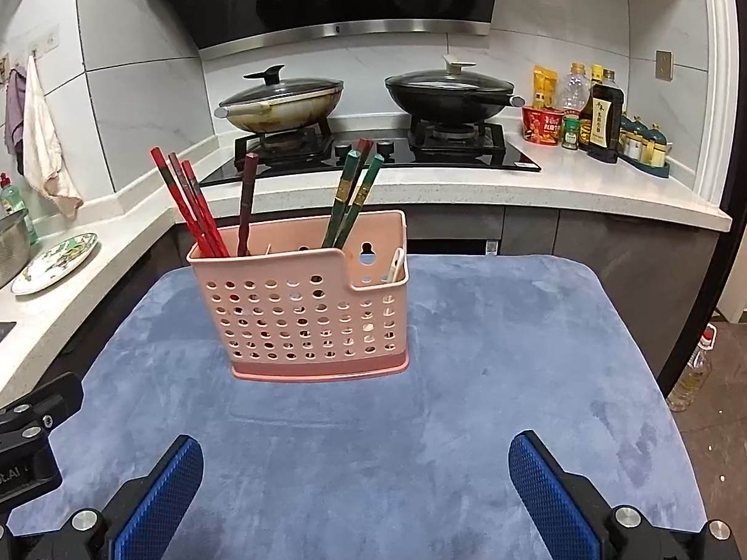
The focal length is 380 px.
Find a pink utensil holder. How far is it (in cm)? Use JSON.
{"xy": [305, 312], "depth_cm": 32.4}
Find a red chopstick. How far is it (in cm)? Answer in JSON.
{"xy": [195, 232], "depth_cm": 31.5}
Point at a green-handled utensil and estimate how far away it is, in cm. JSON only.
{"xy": [376, 160], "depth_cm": 23.5}
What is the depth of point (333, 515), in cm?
27.1
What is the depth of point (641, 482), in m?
0.246
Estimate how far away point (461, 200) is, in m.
0.653
